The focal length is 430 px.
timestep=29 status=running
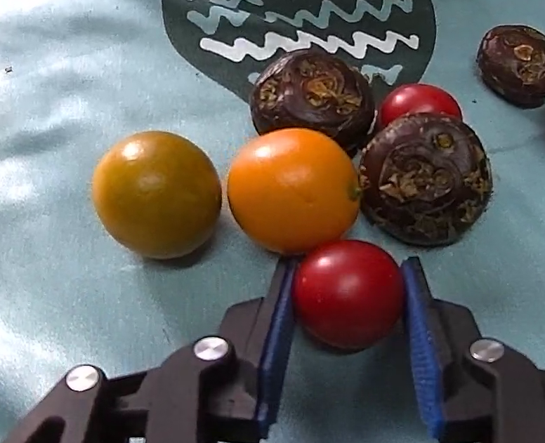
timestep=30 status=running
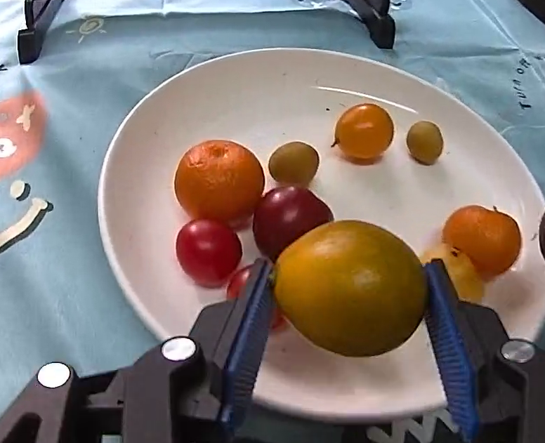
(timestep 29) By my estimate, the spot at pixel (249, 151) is 12 cm from the camera.
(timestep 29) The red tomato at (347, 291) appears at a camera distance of 10 cm.
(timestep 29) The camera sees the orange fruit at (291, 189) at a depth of 12 cm.
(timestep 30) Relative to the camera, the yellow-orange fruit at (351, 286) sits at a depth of 10 cm.
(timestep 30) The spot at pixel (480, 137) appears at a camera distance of 27 cm.
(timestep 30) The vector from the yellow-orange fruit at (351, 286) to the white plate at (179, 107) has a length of 20 cm.
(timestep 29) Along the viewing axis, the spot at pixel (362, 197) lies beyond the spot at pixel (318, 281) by 3 cm.
